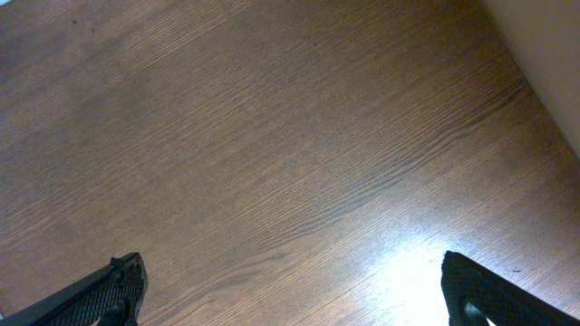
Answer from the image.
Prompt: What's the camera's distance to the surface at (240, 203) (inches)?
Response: 13.4 inches

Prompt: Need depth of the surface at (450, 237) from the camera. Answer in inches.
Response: 13.7 inches

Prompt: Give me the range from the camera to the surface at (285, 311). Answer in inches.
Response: 13.2 inches

